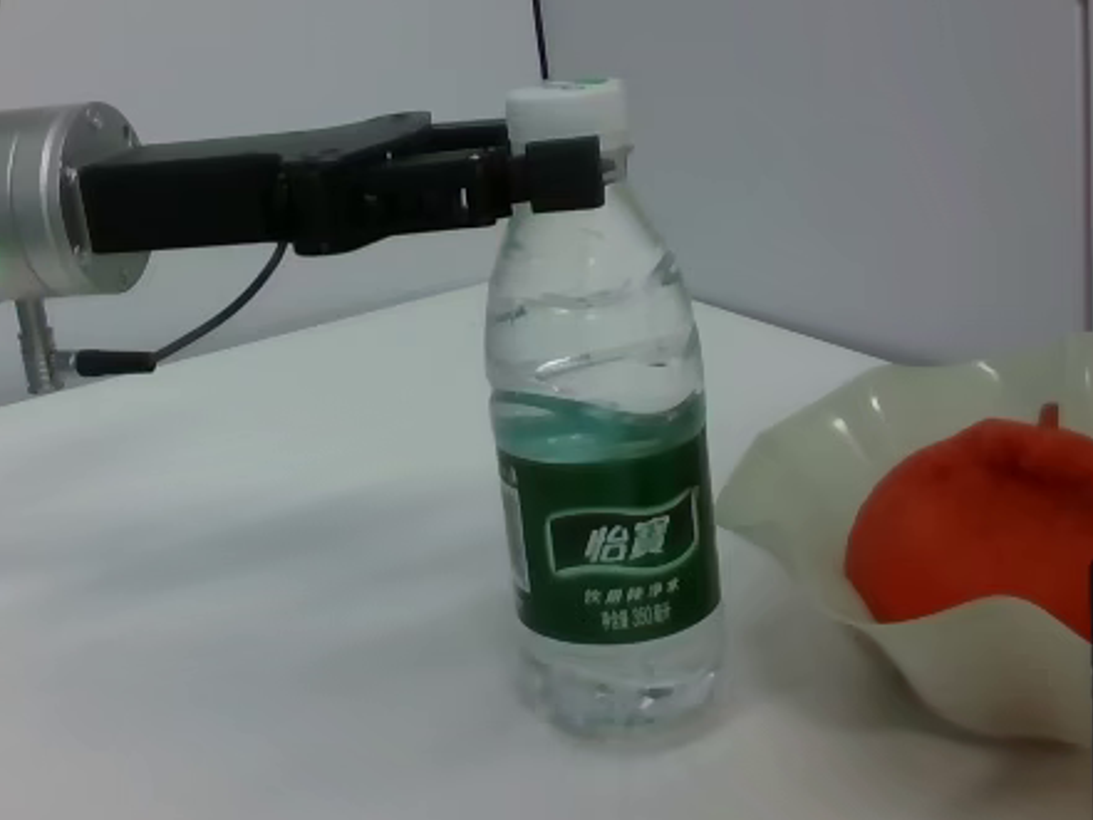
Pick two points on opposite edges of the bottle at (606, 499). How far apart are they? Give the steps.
Actual span: about 17.7 cm
Edge pixels: (569, 85), (628, 734)
Apparent span = sqrt((628 - 569)^2 + (734 - 85)^2) = 652 px
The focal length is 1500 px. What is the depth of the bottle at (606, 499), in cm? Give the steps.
Distance = focal length * actual span / apparent span = 1500 * 17.7 / 652 = 40.7 cm
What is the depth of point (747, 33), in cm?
74.2
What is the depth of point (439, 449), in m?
0.678
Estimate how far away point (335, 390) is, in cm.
78.2
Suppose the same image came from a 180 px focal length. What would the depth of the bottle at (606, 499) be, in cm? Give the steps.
Distance = focal length * actual span / apparent span = 180 * 17.7 / 652 = 4.9 cm
